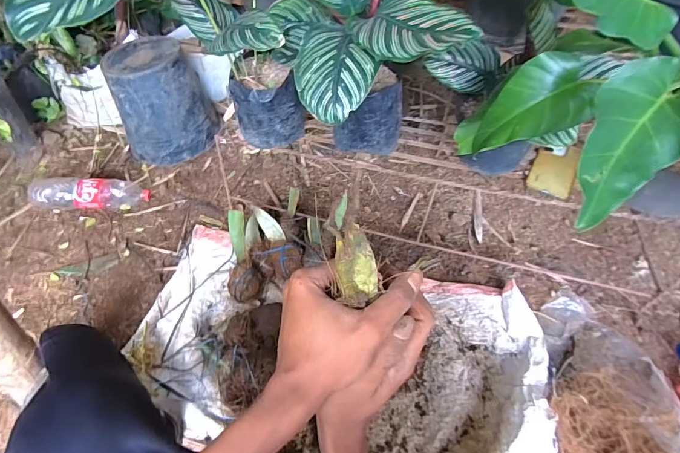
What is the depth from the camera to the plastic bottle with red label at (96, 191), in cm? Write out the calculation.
Edges: (27, 193), (150, 195)
Real span across the line of sight ≈ 35.5 cm
Apparent span = √((150 − 27)² + (195 − 193)²) = 123 px
Focal length ≈ 390 px
Distance from the camera = focal length × real span ÷ apparent span = 390 × 35.5 ÷ 123 = 112.6 cm
